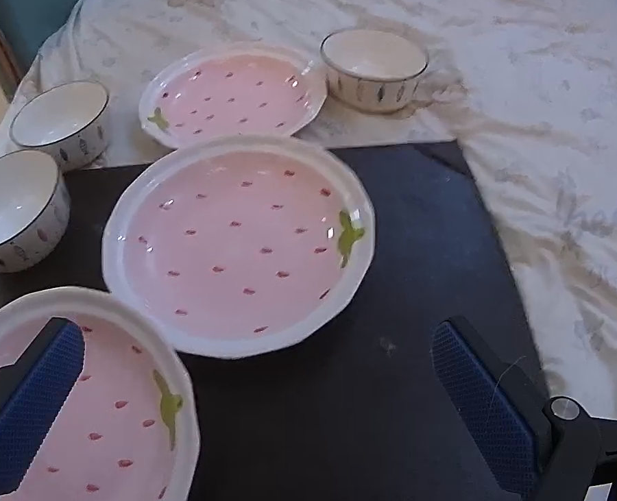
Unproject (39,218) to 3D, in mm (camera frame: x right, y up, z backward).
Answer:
(-197, 19, -266)

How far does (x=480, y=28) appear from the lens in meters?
0.504

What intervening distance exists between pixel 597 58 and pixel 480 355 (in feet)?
2.013

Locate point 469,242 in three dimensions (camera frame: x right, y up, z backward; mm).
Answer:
(128, 3, -320)

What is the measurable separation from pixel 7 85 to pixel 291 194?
509 millimetres

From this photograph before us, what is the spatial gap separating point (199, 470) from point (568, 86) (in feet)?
1.782

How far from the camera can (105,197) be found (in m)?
0.356

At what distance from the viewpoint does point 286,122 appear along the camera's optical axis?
0.412m

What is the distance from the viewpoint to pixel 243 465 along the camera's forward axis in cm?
23.2

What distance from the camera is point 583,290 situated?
10.92 inches

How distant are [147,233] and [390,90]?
0.259m

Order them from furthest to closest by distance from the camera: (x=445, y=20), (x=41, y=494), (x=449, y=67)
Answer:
(x=445, y=20) → (x=449, y=67) → (x=41, y=494)

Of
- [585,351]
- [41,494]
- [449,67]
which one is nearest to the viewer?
[41,494]

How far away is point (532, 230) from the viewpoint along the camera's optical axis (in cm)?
31.4

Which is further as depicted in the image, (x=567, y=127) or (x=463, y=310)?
(x=567, y=127)

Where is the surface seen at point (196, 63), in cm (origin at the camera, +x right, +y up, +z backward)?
(-13.3, 22.5, -46.2)

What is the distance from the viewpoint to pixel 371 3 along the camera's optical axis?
54.5 cm

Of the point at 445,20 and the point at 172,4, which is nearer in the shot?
the point at 445,20

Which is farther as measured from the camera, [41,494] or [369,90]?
[369,90]

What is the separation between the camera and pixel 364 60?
41.5 centimetres

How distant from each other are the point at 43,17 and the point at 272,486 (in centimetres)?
71.4

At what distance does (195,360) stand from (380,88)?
290 mm

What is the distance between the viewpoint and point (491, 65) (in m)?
0.441
